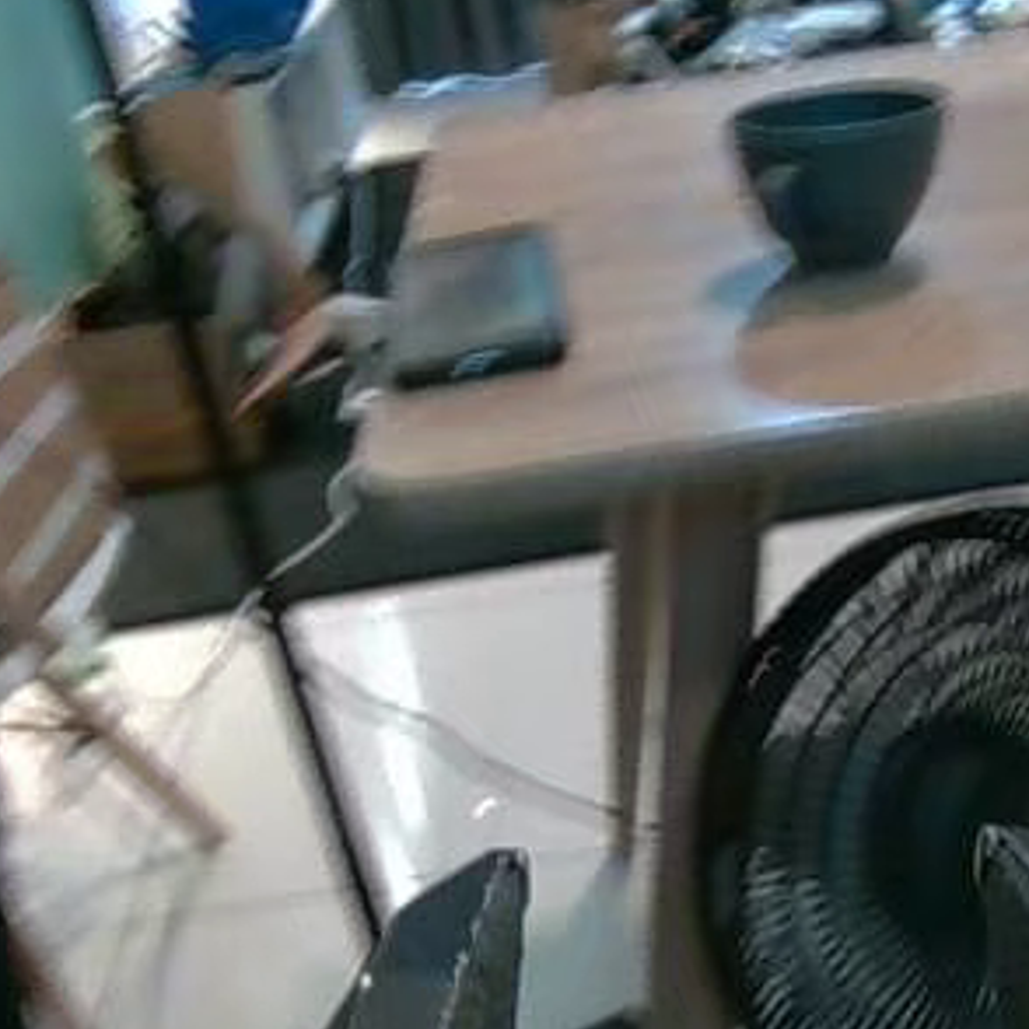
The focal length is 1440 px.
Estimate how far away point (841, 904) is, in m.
0.642
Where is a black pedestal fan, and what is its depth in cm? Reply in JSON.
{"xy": [1009, 663], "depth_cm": 64.1}
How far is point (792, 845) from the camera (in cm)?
63.4
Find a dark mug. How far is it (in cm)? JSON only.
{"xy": [838, 162], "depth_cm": 55.4}
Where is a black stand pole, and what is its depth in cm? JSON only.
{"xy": [278, 617], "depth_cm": 78.9}
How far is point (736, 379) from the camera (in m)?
0.521
